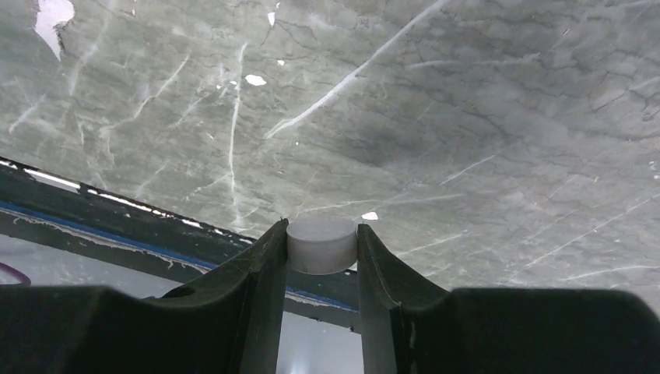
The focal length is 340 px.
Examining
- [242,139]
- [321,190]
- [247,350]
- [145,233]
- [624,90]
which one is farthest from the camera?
[145,233]

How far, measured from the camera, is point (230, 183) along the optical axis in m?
0.202

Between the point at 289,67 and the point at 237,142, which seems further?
the point at 237,142

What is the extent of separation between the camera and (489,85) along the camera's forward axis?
0.133 metres

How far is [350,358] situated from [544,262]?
31.8cm

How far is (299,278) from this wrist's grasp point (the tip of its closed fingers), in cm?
15.5

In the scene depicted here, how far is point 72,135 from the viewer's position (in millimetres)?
188

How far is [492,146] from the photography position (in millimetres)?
156

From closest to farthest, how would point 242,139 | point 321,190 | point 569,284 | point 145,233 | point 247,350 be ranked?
1. point 247,350
2. point 242,139
3. point 321,190
4. point 569,284
5. point 145,233

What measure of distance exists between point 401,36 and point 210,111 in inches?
3.73

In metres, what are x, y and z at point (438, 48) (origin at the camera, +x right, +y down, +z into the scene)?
(0.038, -0.050, 0.124)

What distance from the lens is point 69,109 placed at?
0.172 metres

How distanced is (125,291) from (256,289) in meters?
0.361

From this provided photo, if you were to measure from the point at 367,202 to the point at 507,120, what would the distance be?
0.282 feet

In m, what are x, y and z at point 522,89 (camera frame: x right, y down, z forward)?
(0.073, -0.038, 0.132)

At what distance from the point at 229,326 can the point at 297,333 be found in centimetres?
36.8

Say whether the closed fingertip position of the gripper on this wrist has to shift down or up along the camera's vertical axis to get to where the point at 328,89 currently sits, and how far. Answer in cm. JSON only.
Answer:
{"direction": "up", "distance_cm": 5.9}

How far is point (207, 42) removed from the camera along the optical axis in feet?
0.440

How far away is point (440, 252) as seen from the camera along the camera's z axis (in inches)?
9.10

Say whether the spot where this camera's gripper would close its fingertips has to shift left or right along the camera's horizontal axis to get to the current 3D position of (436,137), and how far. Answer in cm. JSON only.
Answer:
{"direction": "right", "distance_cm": 5.2}

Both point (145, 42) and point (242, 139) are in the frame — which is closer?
point (145, 42)

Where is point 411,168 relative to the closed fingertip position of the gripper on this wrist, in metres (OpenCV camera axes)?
(0.044, -0.027, 0.024)

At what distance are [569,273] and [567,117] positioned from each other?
0.144 metres

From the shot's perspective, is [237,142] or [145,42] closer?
[145,42]

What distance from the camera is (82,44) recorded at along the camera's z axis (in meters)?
0.142

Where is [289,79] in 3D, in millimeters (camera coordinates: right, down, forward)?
(-19, -45, 142)

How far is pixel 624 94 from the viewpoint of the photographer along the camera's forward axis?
128 millimetres
